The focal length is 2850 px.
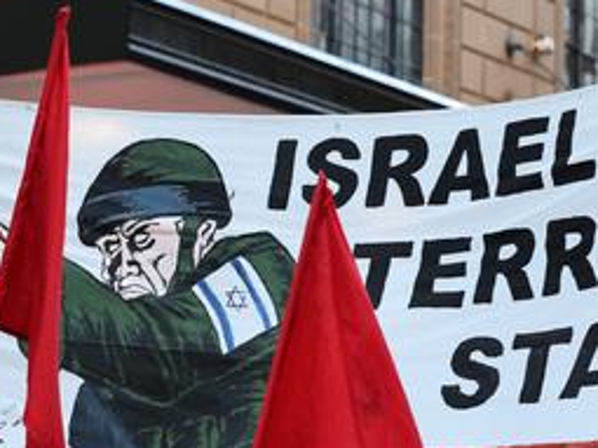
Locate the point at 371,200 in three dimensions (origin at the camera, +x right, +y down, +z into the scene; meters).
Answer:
(0.26, -0.08, 10.23)

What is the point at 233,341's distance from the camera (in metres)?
10.6

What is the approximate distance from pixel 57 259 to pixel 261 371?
1.54 meters

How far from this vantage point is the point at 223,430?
1027cm

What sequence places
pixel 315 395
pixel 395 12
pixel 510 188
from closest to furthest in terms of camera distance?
1. pixel 315 395
2. pixel 510 188
3. pixel 395 12

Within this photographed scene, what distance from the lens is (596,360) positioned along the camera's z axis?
948 cm

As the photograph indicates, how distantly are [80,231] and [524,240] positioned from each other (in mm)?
1864

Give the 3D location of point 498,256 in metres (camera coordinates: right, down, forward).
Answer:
(0.69, 0.11, 9.91)

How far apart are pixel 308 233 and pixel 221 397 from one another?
198 cm

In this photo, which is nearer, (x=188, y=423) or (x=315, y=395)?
(x=315, y=395)

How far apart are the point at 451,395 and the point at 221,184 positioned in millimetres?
1293

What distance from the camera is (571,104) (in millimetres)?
9908

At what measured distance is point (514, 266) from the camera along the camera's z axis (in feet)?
32.3

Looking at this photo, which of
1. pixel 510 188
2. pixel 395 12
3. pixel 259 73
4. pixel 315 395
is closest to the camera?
pixel 315 395

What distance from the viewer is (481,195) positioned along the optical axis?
1001 centimetres

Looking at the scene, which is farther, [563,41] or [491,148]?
[563,41]

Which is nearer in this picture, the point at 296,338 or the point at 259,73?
the point at 296,338

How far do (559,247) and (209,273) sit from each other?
1.48m

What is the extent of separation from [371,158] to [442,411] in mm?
994

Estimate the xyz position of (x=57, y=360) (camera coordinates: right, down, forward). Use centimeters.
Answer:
(-75, 42, 886)

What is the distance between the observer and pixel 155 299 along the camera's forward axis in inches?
414

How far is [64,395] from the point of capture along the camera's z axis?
410 inches

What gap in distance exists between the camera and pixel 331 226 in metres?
8.64
